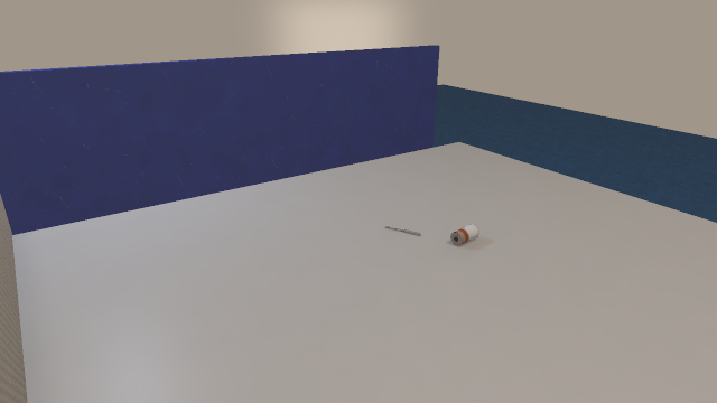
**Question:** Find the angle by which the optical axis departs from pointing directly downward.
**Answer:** Roughly 67°

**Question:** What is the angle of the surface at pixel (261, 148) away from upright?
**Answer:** Roughly 0°

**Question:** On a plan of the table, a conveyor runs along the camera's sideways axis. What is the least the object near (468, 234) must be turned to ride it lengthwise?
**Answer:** Roughly 41°

